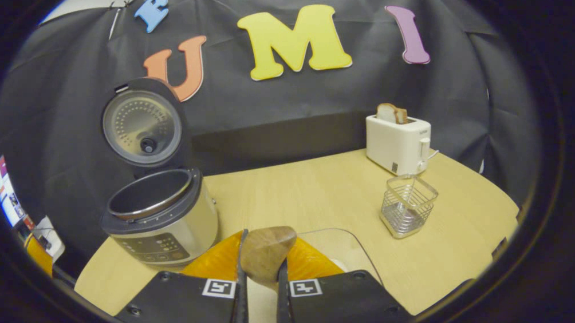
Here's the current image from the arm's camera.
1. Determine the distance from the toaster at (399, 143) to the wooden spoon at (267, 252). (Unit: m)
Approximately 0.494m.
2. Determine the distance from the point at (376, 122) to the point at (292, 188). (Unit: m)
Approximately 0.355m.
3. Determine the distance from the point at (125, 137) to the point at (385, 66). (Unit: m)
Approximately 0.843m.
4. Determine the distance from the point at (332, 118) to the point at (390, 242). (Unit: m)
Approximately 0.480m.
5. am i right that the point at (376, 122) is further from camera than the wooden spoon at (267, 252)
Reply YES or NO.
YES
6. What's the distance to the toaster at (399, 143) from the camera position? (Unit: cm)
It's roughly 45.4cm from the lens.
